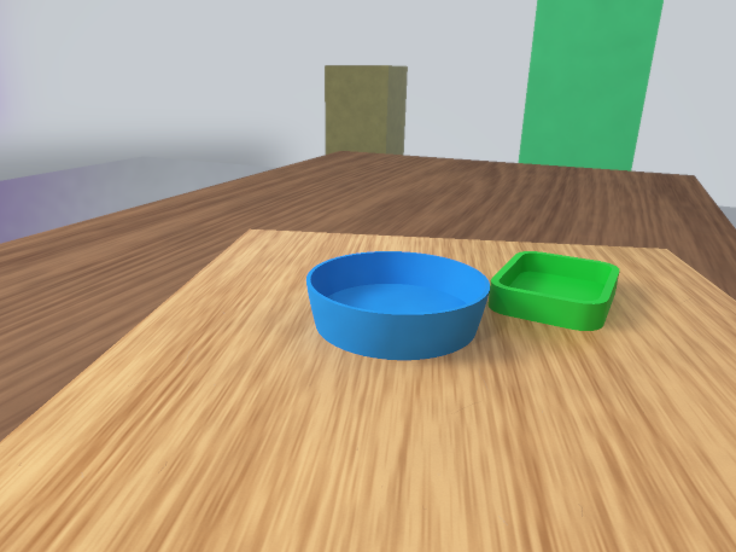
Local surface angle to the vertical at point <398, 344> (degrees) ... 12
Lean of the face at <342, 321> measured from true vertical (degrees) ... 10
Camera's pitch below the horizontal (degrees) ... 20
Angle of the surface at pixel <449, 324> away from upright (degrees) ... 9
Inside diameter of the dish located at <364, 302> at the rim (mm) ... 104
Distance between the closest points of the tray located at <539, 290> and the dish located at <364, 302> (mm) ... 15
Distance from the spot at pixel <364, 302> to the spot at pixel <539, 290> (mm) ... 128
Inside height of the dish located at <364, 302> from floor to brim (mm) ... 22
